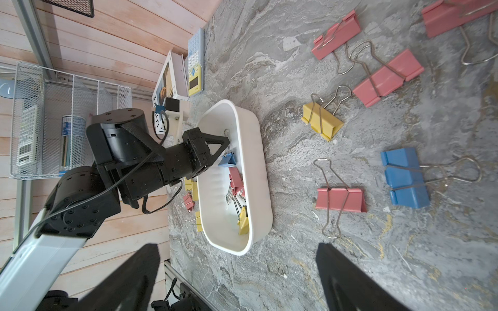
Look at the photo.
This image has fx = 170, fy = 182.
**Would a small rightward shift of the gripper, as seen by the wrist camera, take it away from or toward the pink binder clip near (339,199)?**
Toward

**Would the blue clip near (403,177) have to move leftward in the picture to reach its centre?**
Yes

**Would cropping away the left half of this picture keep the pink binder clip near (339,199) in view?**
Yes

